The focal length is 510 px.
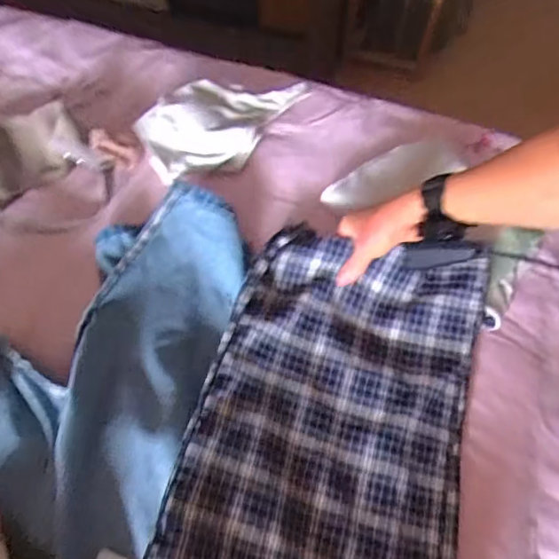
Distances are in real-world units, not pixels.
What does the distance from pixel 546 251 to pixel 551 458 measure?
247 millimetres

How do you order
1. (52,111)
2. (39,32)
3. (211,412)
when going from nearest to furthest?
(211,412), (52,111), (39,32)

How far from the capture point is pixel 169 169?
0.681m

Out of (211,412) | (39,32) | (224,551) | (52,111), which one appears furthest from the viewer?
(39,32)

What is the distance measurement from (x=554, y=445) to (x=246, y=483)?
36.5 centimetres

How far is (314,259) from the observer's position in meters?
0.593

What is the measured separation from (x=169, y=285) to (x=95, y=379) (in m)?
0.150

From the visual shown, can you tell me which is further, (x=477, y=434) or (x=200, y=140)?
(x=200, y=140)

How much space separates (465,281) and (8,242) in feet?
1.860

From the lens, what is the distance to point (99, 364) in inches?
21.05

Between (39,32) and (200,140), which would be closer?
(200,140)

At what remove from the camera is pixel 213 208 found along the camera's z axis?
0.646 meters

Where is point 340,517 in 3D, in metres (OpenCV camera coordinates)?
(0.059, 0.231, 0.497)

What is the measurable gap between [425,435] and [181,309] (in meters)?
0.309

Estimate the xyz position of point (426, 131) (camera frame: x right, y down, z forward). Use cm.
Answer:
(22.0, -22.1, 76.7)

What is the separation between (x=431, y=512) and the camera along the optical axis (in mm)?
510

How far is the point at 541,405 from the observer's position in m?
0.607

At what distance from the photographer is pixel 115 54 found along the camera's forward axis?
0.802 metres

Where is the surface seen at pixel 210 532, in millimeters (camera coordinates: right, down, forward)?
(-60, 223, 451)

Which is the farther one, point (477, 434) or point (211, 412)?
point (477, 434)

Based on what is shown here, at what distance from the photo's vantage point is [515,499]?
55.2 cm

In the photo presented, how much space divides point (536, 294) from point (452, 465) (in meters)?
0.247

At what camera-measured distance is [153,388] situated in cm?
54.2
